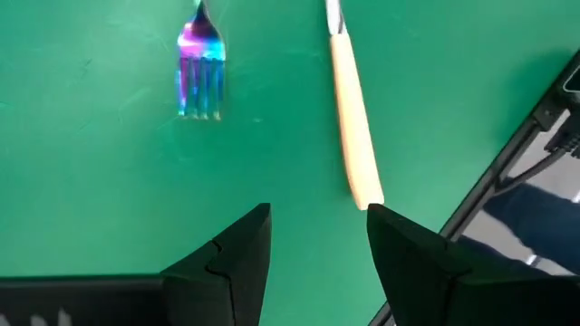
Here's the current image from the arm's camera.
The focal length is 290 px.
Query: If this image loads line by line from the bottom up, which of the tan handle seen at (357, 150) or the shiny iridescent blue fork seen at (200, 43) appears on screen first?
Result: the tan handle
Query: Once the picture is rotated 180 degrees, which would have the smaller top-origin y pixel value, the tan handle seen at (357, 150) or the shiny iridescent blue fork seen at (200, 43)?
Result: the tan handle
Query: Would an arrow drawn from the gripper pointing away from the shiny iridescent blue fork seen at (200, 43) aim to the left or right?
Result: right
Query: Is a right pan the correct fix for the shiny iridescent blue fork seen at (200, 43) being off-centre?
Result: no
